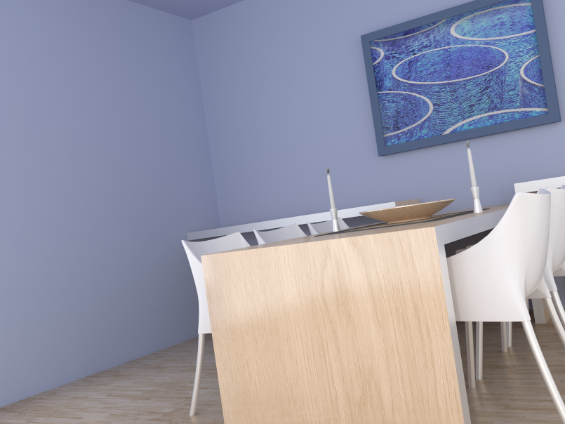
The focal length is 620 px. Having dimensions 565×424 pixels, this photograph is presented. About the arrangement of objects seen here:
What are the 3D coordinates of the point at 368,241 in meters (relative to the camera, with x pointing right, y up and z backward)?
(0.30, -0.10, -2.17)

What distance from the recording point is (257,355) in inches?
96.5

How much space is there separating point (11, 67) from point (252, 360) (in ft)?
8.54

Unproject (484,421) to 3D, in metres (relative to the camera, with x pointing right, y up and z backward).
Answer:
(0.72, -0.75, -2.21)

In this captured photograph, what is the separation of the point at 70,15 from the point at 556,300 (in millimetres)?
3624

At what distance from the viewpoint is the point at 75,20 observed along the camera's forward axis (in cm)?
439

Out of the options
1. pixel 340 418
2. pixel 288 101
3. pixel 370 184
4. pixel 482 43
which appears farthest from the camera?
pixel 288 101

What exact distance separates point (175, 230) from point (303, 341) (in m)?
2.82

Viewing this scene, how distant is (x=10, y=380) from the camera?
3638 millimetres

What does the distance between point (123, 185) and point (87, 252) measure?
603 millimetres

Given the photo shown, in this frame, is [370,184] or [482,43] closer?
[482,43]

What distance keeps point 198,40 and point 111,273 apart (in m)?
2.28

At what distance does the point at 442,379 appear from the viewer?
2.05m

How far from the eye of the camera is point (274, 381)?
95.1 inches

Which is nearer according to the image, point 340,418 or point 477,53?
point 340,418

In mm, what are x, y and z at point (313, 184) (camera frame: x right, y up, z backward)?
(246, 221, -4946)

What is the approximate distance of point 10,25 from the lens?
3.94m

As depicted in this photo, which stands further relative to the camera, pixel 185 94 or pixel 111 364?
pixel 185 94

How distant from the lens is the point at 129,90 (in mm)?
4746

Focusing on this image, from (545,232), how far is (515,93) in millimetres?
2117

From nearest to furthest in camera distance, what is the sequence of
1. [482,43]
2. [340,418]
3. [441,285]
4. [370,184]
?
1. [441,285]
2. [340,418]
3. [482,43]
4. [370,184]

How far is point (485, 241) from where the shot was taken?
2.11 m

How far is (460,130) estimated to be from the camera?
167 inches
